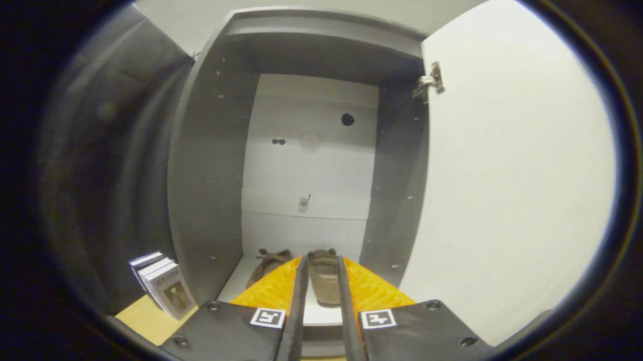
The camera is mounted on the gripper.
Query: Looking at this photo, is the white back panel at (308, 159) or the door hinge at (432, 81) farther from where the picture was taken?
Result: white back panel
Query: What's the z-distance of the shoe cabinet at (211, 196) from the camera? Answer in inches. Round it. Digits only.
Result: 13
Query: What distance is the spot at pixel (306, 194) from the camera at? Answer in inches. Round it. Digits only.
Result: 21
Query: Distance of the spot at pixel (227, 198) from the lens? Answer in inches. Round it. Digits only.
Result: 16
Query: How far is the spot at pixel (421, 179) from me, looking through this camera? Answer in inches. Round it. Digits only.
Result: 12
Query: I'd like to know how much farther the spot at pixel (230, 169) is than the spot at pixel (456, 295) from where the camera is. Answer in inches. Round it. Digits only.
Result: 10
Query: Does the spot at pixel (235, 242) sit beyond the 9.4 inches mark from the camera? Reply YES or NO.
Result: YES.
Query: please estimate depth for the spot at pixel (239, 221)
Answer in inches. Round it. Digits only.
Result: 20
